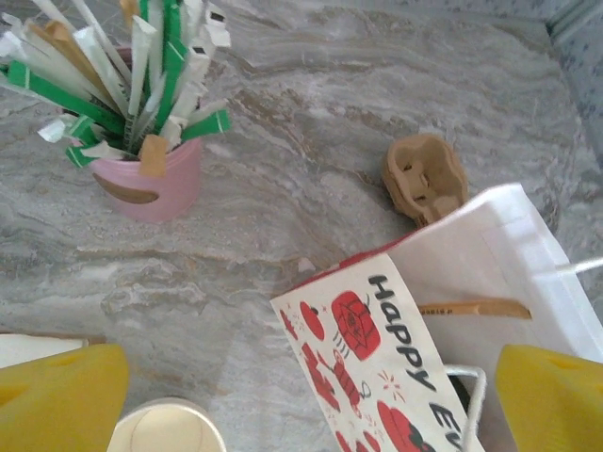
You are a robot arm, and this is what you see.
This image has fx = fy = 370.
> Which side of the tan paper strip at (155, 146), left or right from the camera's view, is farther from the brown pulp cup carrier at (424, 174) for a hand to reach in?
left
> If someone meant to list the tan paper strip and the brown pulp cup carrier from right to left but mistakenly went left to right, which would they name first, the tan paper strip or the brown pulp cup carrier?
the tan paper strip
